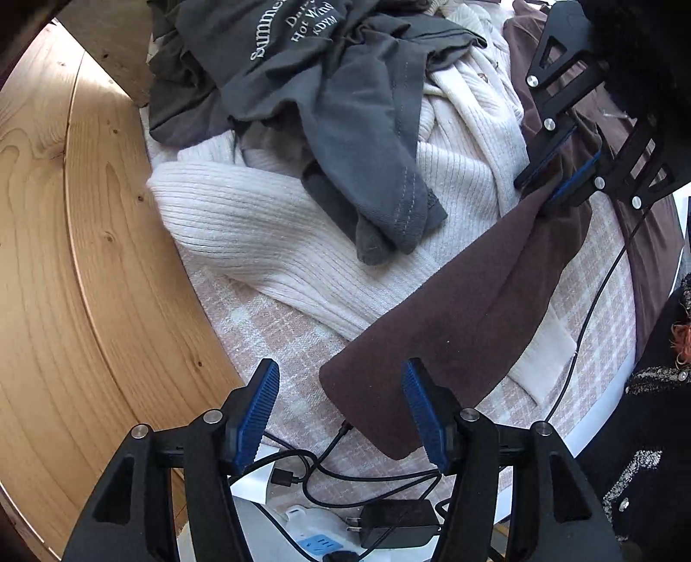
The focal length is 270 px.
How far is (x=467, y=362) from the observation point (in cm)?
13.0

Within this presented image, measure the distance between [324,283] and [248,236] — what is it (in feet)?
0.163

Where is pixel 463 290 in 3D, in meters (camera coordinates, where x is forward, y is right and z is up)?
(0.124, 0.061, 0.000)

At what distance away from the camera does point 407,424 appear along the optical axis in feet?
0.447

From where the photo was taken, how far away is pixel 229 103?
0.118 meters

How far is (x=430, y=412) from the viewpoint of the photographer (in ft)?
0.254

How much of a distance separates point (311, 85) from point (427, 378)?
0.148 metres

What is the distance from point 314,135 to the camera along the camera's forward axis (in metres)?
0.095

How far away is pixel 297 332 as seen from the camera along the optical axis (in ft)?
0.563

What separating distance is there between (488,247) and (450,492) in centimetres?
22.4

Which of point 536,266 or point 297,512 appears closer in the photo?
point 536,266

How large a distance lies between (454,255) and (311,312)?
91 millimetres

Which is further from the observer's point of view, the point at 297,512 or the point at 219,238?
the point at 297,512

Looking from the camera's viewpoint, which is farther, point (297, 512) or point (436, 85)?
point (297, 512)

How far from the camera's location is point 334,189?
0.416 ft

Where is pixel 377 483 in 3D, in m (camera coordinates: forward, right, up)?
(0.179, 0.029, -0.161)

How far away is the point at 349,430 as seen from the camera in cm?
17.3
